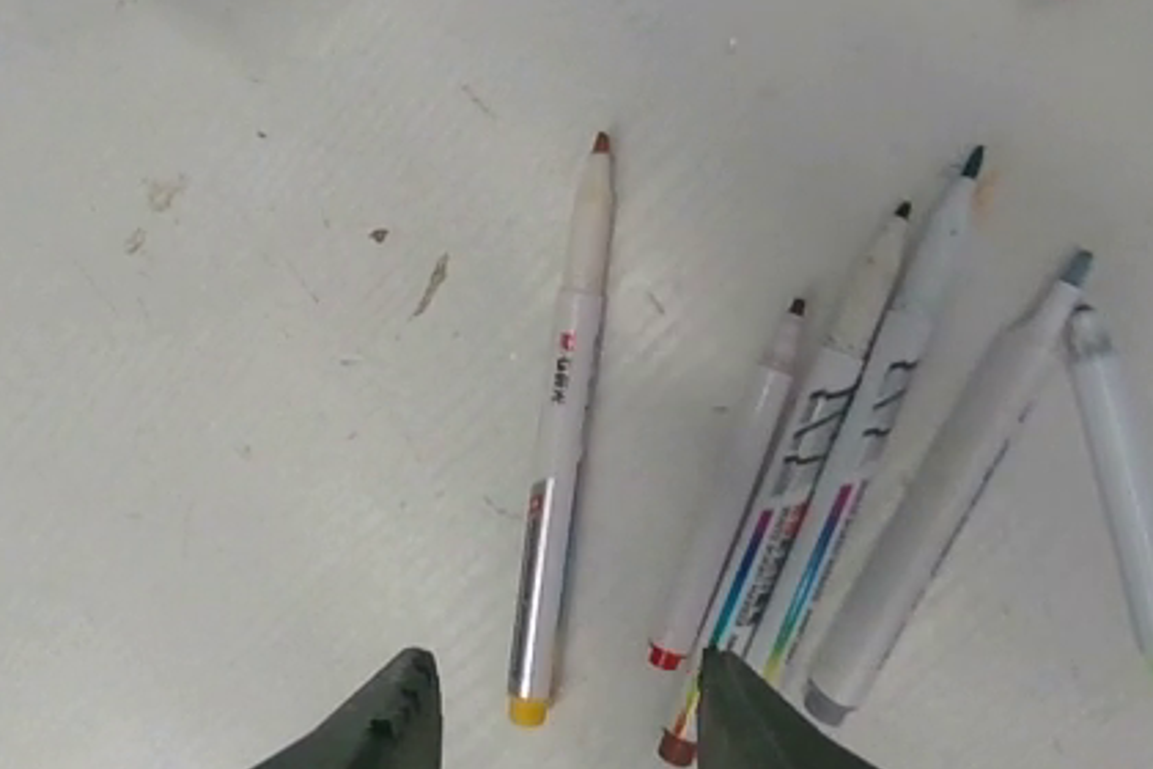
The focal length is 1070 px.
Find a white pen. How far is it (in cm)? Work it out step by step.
Location: (591, 221)
Edges: (522, 722), (603, 135)
Apparent size = √((603 - 522)² + (722 - 135)²) = 593 px
Physical size ≈ 13.4 cm
Distance = focal length × physical size / apparent size = 1070 × 13.4 / 593 = 24.2 cm
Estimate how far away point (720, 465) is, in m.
0.24
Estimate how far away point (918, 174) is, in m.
0.22
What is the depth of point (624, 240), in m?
0.23
